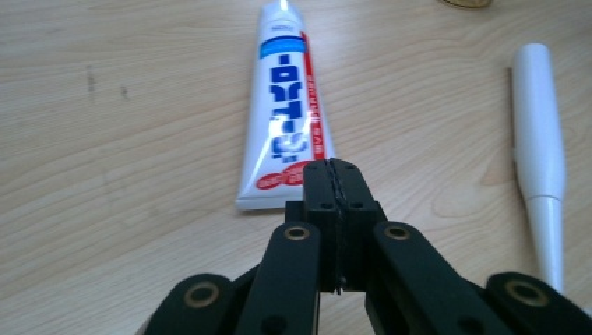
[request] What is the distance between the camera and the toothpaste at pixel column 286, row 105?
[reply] Looks like 0.180 meters.
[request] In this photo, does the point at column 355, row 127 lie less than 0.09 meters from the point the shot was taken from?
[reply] no
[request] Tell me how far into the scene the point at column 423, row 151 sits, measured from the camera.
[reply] Around 0.202 meters.
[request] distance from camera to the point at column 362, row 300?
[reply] Somewhere near 0.147 meters.
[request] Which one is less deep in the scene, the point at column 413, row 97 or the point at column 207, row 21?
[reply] The point at column 413, row 97 is closer to the camera.
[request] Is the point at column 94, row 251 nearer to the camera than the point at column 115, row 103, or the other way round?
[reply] The closer one is the point at column 94, row 251.
